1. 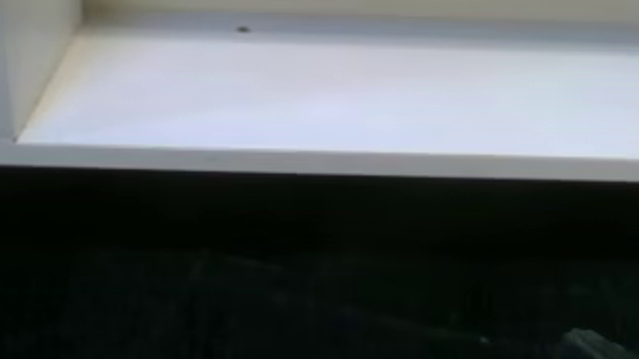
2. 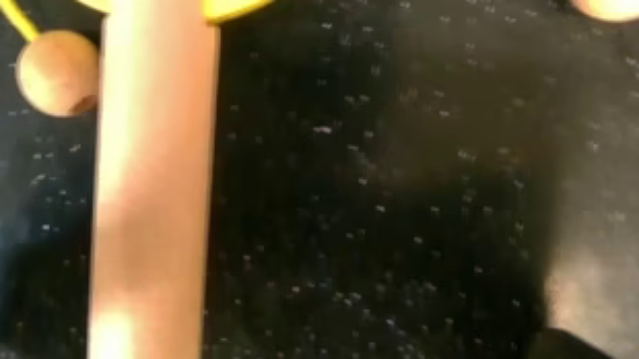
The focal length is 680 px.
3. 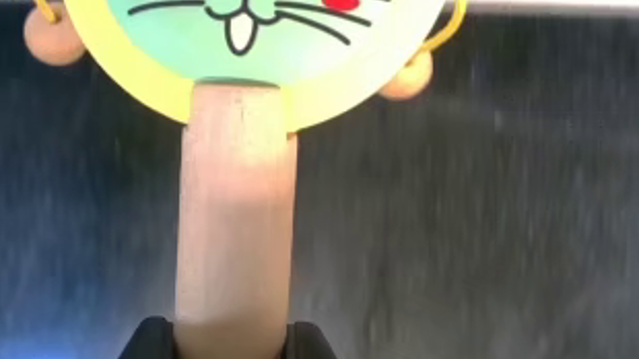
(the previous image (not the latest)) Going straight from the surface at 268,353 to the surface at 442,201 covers 3.4 centimetres.
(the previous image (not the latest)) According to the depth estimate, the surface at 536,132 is 10.0 centimetres from the camera.
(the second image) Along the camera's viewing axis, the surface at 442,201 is 10.1 centimetres out.
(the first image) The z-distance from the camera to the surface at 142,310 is 33.7 centimetres.
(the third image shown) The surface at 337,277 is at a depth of 25.7 centimetres.
